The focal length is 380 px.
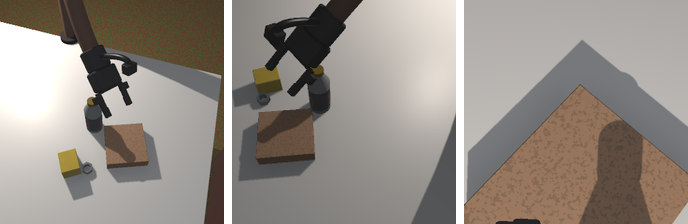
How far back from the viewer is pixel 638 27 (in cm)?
37.8

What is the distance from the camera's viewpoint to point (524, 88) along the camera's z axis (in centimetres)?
35.7

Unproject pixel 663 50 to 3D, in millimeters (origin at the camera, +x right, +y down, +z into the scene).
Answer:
(87, -63, 372)

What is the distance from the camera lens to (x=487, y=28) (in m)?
0.373

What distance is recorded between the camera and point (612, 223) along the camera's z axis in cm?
28.6

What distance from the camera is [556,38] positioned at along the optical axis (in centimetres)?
37.2

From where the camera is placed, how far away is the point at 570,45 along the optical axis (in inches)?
14.58

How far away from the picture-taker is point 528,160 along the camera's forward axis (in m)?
0.300

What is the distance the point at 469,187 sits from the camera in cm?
33.1

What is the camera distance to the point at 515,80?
1.177 feet
